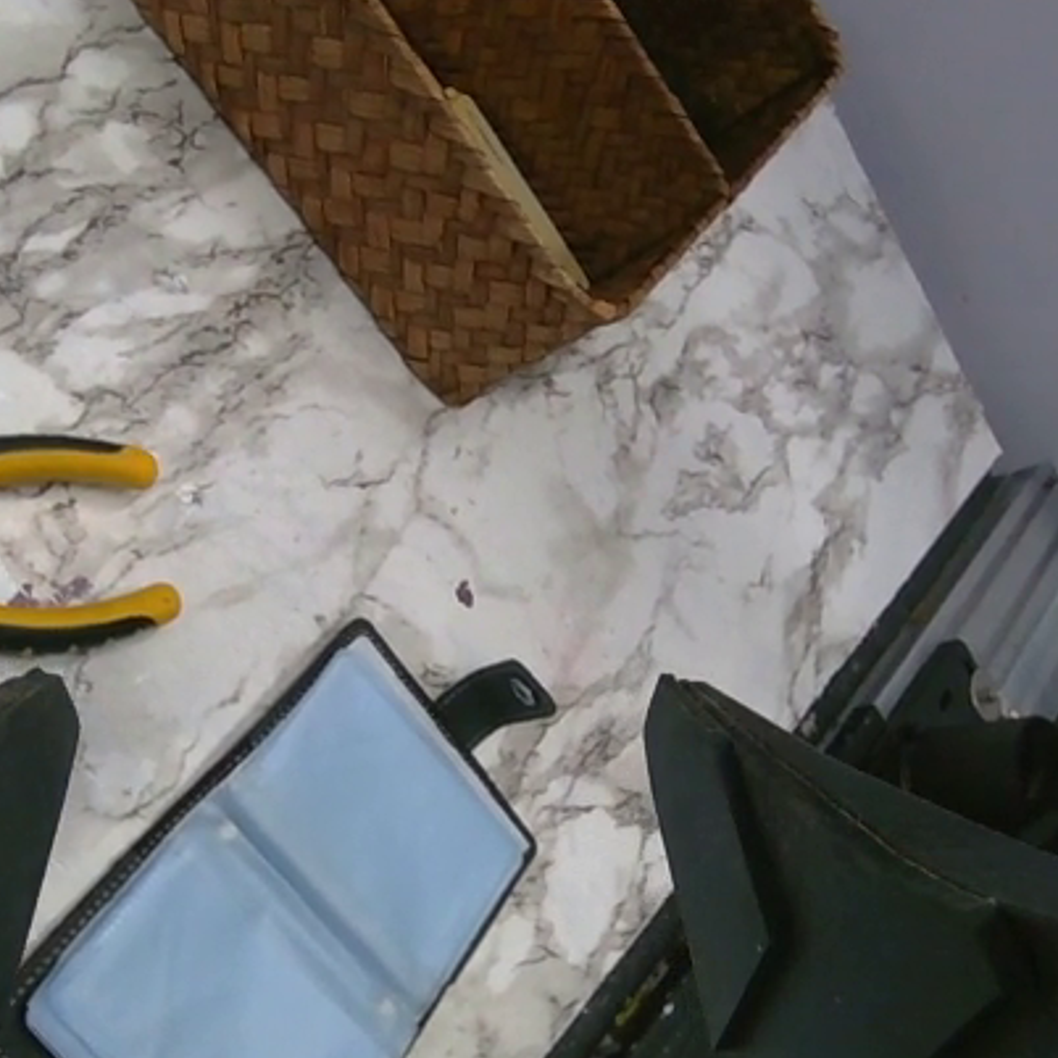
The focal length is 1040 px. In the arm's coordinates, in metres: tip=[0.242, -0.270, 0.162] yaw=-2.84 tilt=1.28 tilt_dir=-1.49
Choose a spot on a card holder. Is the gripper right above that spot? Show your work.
Card holder: pixel (211, 1027)
Spot straight below the gripper: (40, 802)
Gap right in the picture: about 0.049 m
Gap up in the picture: about -0.055 m
Picture right, in the arm's axes = (cos(yaw), sin(yaw)) = (cos(-2.84), sin(-2.84)) = (-0.955, -0.297)
Picture up, in the arm's axes = (-sin(yaw), cos(yaw)) = (0.297, -0.955)
Move = gap right * picture right + gap up * picture up = 0.049 * (-0.955, -0.297) + (-0.055) * (0.297, -0.955) = (-0.063, 0.038) m
Goal = tip + move = (0.242, -0.270) + (-0.063, 0.038) = (0.179, -0.232) m
Distance to move = sqrt((-0.063)^2 + 0.038^2) = 0.074 m
Lined up (within 0.02 m)? 0.074 >= 0.02, so no
